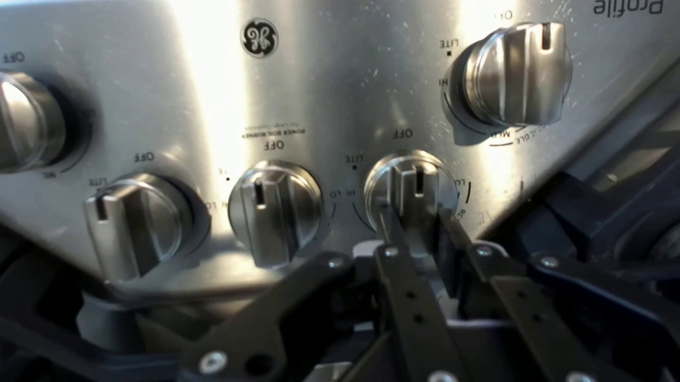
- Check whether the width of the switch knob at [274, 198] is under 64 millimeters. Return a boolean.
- true
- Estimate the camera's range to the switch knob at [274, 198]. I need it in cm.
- 15.3 centimeters from the camera.
